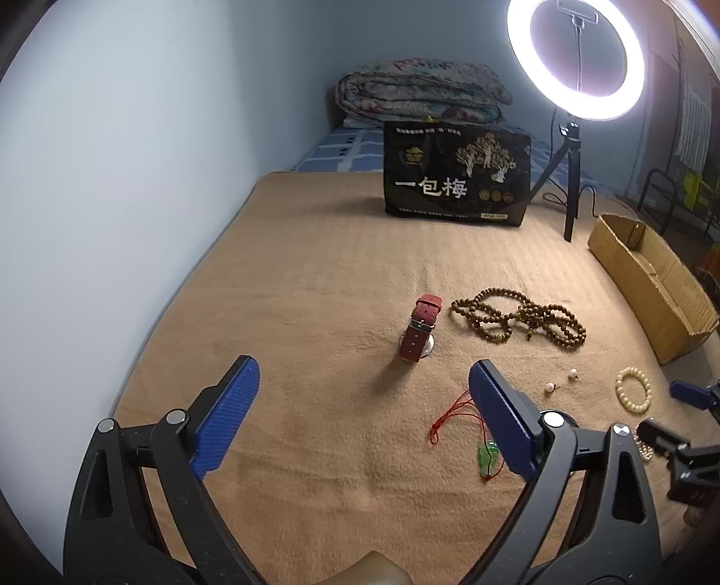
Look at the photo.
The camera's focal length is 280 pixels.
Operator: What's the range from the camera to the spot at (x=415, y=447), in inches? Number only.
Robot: 7.4
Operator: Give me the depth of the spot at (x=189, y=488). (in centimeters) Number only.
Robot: 4.1
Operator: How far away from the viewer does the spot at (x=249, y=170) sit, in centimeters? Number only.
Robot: 51.5
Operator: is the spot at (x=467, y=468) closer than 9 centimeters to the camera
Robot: no
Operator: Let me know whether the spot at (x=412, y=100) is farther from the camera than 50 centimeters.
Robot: yes
